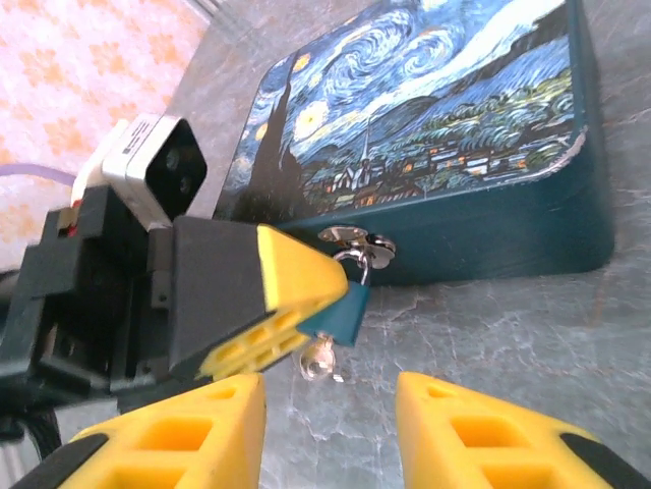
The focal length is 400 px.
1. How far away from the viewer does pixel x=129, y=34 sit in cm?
Pixel x=129, y=34 sits about 63.8 centimetres away.
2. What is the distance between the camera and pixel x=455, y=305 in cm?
19.3 centimetres from the camera.
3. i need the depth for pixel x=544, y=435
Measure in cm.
About 6.3 centimetres.
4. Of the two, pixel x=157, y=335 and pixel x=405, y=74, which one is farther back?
Pixel x=405, y=74 is deeper.
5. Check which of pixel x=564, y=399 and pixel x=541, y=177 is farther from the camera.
Pixel x=564, y=399 is further.
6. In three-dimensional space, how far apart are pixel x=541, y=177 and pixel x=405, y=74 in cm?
Close to 8.0 centimetres.
